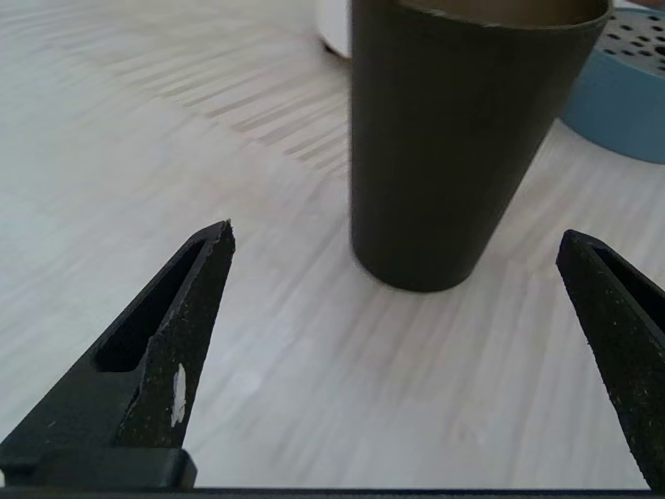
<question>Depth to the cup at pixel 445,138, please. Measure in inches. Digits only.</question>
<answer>5.8</answer>
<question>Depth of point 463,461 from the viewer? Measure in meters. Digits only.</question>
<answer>0.162</answer>
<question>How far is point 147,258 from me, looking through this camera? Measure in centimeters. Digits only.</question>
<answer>23.0</answer>
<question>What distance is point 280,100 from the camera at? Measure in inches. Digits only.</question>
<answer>13.7</answer>
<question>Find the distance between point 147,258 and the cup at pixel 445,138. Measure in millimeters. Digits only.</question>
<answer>158</answer>
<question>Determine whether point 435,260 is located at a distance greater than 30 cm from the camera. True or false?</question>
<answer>False</answer>
